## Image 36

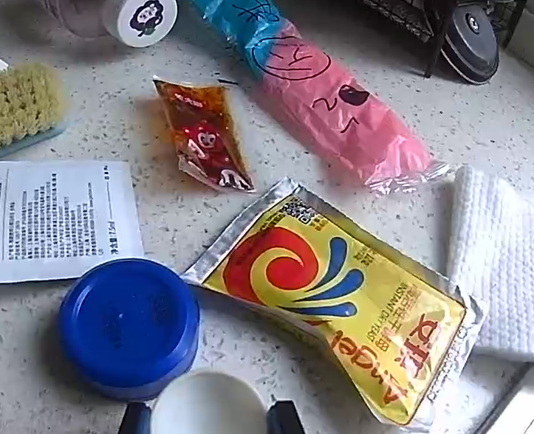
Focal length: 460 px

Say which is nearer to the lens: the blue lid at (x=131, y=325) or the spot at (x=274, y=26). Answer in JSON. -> {"result": "blue lid at (x=131, y=325)"}
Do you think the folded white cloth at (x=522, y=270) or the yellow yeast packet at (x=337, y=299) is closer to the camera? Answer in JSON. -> {"result": "yellow yeast packet"}
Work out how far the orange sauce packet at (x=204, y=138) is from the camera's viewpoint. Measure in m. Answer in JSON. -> {"result_m": 0.193}
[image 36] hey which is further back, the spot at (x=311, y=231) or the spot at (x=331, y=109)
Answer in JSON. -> {"result": "spot at (x=331, y=109)"}
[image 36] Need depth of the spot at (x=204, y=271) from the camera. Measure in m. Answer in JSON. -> {"result_m": 0.159}
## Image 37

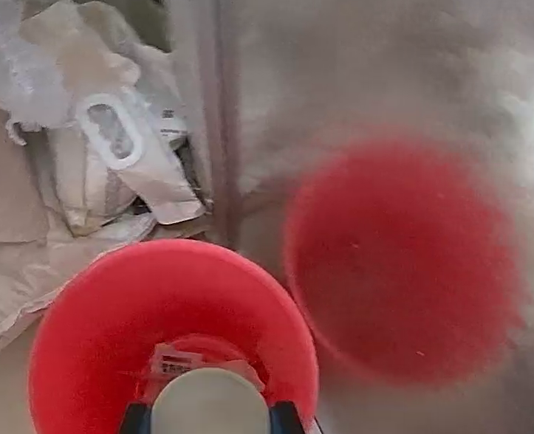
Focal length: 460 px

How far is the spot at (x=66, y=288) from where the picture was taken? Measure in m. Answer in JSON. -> {"result_m": 0.327}
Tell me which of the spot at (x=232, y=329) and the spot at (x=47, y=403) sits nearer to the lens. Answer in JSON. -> {"result": "spot at (x=47, y=403)"}
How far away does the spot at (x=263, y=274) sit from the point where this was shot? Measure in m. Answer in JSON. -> {"result_m": 0.338}
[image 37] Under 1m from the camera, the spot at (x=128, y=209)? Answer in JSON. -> {"result": true}
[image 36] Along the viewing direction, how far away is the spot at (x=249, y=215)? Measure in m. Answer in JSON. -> {"result_m": 0.176}
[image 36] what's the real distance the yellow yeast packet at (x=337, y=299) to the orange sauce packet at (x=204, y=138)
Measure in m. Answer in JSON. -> {"result_m": 0.091}
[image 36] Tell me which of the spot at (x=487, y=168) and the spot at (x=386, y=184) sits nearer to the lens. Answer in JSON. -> {"result": "spot at (x=386, y=184)"}
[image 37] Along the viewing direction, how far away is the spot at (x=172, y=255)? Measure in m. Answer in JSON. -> {"result_m": 0.352}
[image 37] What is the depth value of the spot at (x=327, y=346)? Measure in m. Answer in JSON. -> {"result_m": 0.318}
